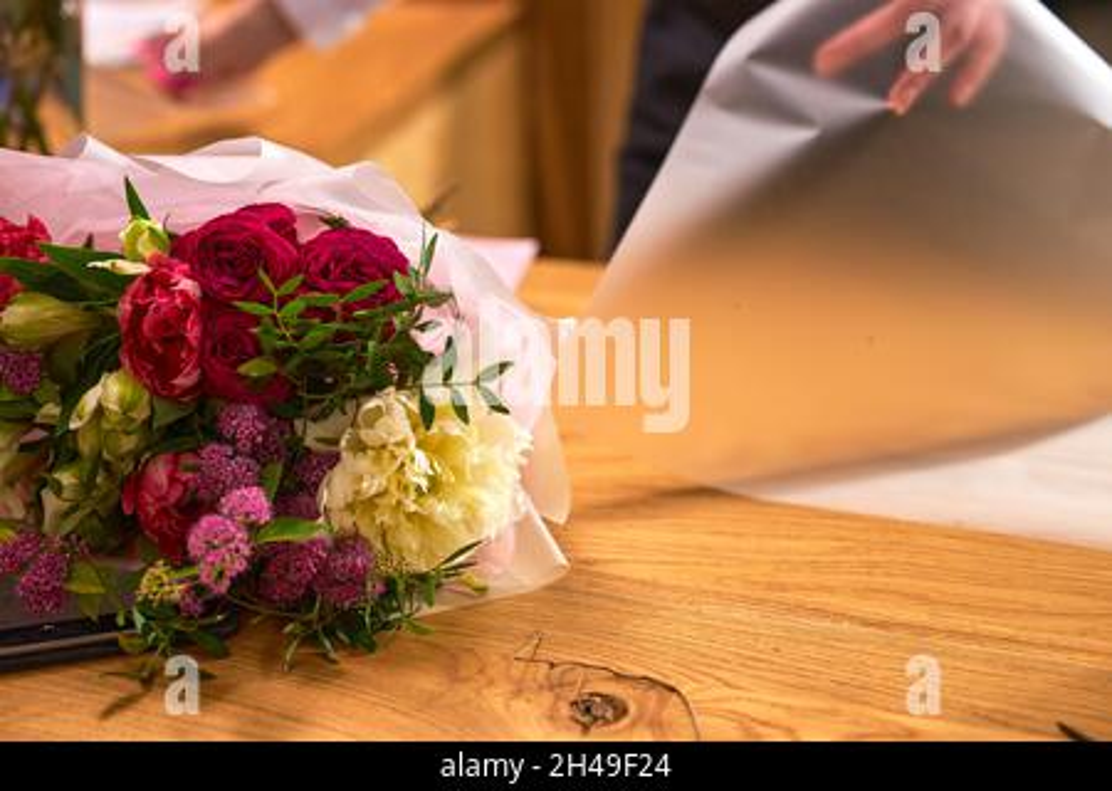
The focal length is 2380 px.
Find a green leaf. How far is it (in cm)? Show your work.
Pixel: (85, 273)
Opposite edges: (40, 245), (124, 290)
Span in pixels = √((124 − 40)² + (290 − 245)²) = 95 px
True span ≈ 3.9 cm
Distance from the camera = focal length × true span ÷ span in pixels = 2380 × 3.9 ÷ 95 = 97.7 cm
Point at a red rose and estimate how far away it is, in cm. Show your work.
Pixel: (164, 329)
Opposite edges: (159, 255), (166, 396)
Span in pixels = √((166 − 159)² + (396 − 255)²) = 141 px
True span ≈ 5.7 cm
Distance from the camera = focal length × true span ÷ span in pixels = 2380 × 5.7 ÷ 141 = 96.2 cm
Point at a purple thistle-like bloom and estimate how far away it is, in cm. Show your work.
Pixel: (218, 552)
Opposite edges: (213, 515), (223, 594)
Span in pixels = √((223 − 213)² + (594 − 515)²) = 80 px
True span ≈ 3.2 cm
Distance from the camera = focal length × true span ÷ span in pixels = 2380 × 3.2 ÷ 80 = 95.2 cm
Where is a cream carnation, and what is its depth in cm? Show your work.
Pixel: (426, 480)
Opposite edges: (322, 493), (522, 465)
Span in pixels = √((522 − 322)² + (493 − 465)²) = 202 px
True span ≈ 8.4 cm
Distance from the camera = focal length × true span ÷ span in pixels = 2380 × 8.4 ÷ 202 = 99.0 cm
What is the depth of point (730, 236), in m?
1.184
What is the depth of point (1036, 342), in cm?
120.2
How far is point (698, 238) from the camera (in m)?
1.183
